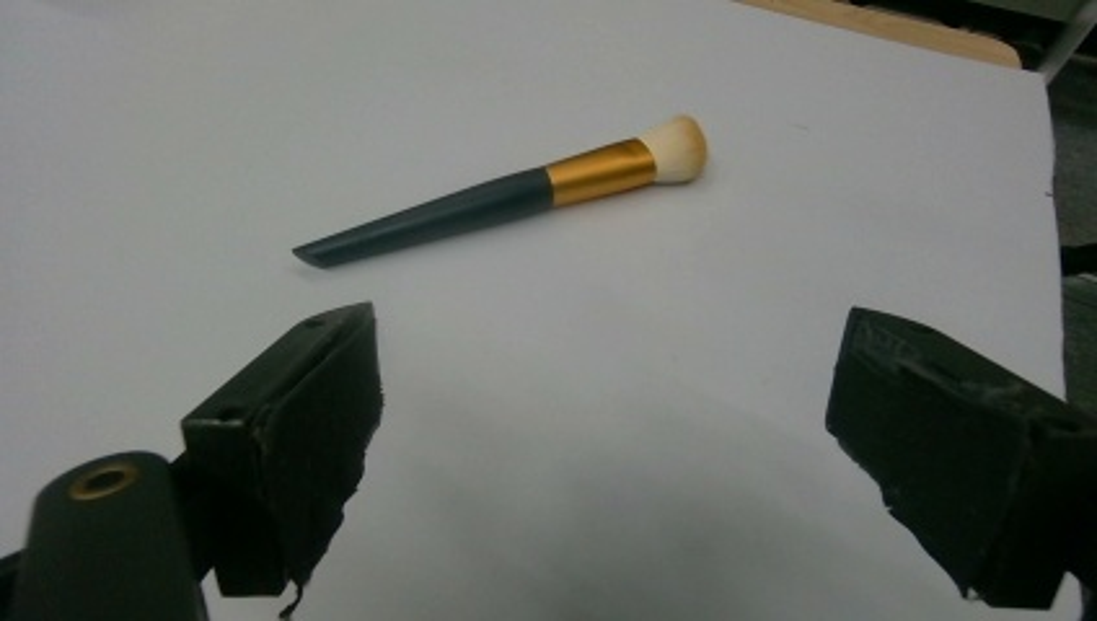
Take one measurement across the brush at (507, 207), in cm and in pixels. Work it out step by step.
Real span ~ 15.4 cm
Opposite edges: (343, 263), (704, 142)
Span in the image = sqrt((704 - 343)**2 + (263 - 142)**2) = 381 px
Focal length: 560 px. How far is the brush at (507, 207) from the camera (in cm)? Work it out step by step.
Distance from the camera = focal length * real span / span in the image = 560 * 15.4 / 381 = 22.6 cm
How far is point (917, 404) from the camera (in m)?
0.075
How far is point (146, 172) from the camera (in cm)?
23.6
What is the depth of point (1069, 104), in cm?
143.7
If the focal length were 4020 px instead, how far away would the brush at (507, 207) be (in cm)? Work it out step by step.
Distance from the camera = focal length * real span / span in the image = 4020 * 15.4 / 381 = 162.5 cm
